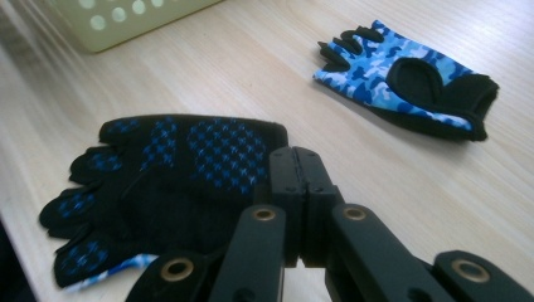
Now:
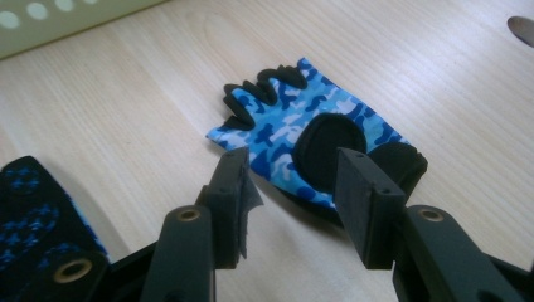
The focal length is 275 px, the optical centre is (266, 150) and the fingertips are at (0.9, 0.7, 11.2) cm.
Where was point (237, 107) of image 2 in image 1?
[333, 55]
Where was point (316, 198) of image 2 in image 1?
[414, 109]
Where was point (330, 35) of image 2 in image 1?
[391, 6]
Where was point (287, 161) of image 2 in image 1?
[385, 86]
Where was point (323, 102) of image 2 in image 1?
[398, 51]
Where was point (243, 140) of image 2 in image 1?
[344, 77]
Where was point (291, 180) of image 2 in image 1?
[391, 99]
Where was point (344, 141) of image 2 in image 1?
[421, 79]
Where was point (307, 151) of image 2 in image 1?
[398, 81]
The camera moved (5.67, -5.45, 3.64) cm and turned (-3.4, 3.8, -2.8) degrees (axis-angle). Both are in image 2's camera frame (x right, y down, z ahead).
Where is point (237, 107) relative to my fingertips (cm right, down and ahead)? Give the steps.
Same point in image 1: (333, 55)
Lens distortion: small
Corrected for the turn = (333, 55) rotated by (3.4, -3.8, 2.8) degrees = (320, 41)
Disparity in x = 320 − 237 = 83 px
Pixels from centre = 320 − 266 = 54 px
Depth = (focal length × move right − pixels from centre × move ahead) / disparity = (275 × 5.67 − 54 × 3.64) / 83 = (1559.25 − 196.56) / 83 = 1362.69 / 83 = 16.4 cm
Right of the camera = (x − centre x) × depth / focal length = (237 − 266) × 16.4 / 275 = -1.7 cm
Down from the camera = (y − centre y) × depth / focal length = (107 − 150) × 16.4 / 275 = -2.6 cm
Offset = (right, down, depth) − fingertips = (-1.7, -2.6, 16.4) − (0.9, 0.7, 11.2) = (-2.6, -3.3, 5.2) cm
Between the fingers? no
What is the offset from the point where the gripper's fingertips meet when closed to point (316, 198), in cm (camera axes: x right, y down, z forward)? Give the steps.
Same point in image 1: (414, 109)
Lens distortion: small
Corrected for the turn = (414, 109) rotated by (3.4, -3.8, 2.8) degrees = (395, 100)
Disparity in y = 100 − 198 = -98 px
Pixels from centre = 100 − 150 = -50 px
Depth = (focal length × move down − pixels from centre × move ahead) / disparity = (275 × (-5.45) − (-50) × 3.64) / (-98) = (-1498.75 − (-182)) / (-98) = -1316.75 / (-98) = 13.4 cm
Right of the camera = (x − centre x) × depth / focal length = (316 − 266) × 13.4 / 275 = 2.4 cm
Down from the camera = (y − centre y) × depth / focal length = (198 − 150) × 13.4 / 275 = 2.3 cm
Offset = (right, down, depth) − fingertips = (2.4, 2.3, 13.4) − (0.9, 0.7, 11.2) = (1.5, 1.6, 2.2) cm
Between the fingers? no
